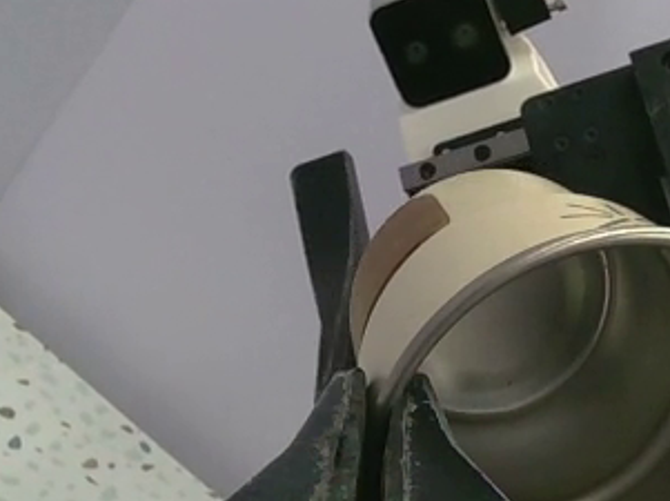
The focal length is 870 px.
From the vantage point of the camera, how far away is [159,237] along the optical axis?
0.946 m

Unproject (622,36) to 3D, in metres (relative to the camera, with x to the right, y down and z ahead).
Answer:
(0.266, -0.198, 0.776)

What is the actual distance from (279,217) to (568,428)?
0.739 metres

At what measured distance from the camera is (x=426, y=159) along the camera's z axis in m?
0.308

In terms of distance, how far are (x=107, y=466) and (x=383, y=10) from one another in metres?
0.664

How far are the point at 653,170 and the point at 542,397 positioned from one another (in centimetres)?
11.0

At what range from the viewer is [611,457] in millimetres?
170

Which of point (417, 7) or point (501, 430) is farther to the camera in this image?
point (417, 7)

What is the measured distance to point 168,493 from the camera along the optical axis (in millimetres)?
870

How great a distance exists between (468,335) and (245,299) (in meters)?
0.751

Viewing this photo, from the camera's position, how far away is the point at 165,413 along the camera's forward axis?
3.145 feet

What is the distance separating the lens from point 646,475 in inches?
6.47

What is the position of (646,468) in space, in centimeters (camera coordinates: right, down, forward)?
(6.1, 4.3, 16.5)

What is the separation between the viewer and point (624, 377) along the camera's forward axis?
0.174m

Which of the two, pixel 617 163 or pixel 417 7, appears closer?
pixel 617 163

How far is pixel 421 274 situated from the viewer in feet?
0.463

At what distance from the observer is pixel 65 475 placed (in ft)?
2.640

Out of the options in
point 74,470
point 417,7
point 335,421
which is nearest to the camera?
point 335,421

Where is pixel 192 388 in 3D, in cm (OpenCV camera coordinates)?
(-14.9, 14.7, 94.9)

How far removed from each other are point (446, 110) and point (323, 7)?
0.591 m

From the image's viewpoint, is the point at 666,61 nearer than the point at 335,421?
No

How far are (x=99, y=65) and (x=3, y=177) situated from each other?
0.158m

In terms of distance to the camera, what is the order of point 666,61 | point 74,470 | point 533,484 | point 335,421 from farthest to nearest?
1. point 74,470
2. point 666,61
3. point 533,484
4. point 335,421
